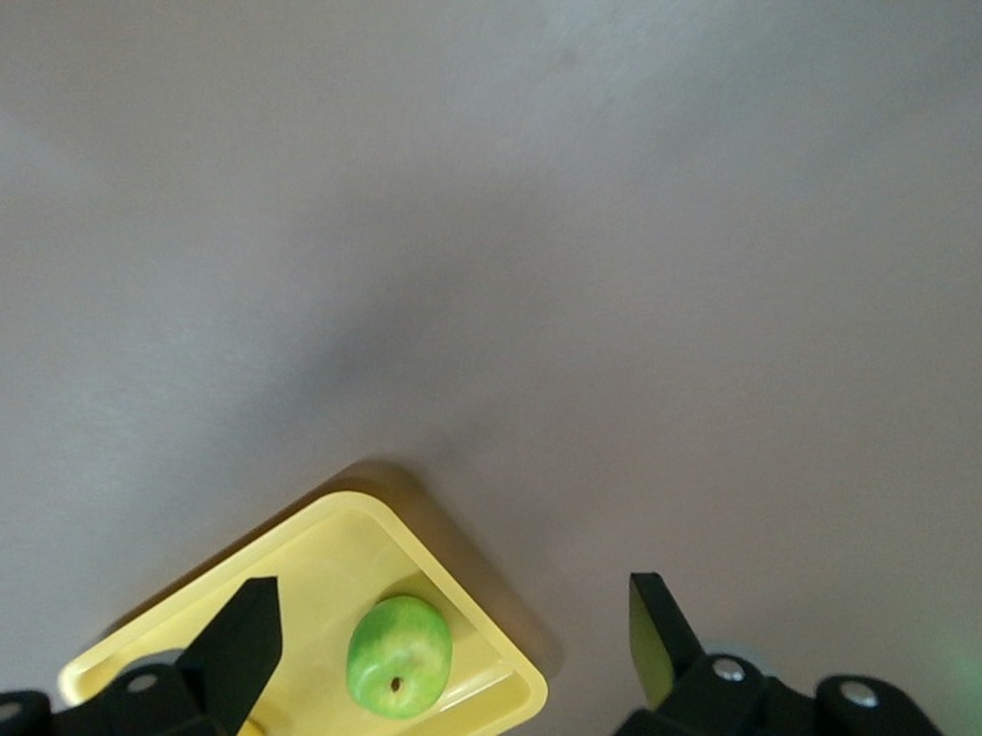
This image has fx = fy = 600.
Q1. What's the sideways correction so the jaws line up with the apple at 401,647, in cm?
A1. Left by 5.6 cm

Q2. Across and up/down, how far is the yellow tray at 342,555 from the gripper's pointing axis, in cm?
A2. Left by 10.7 cm; down by 12.3 cm

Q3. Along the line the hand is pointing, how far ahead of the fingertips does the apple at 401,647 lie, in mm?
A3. 253 mm

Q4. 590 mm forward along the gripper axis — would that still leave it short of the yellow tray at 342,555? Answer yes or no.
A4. No

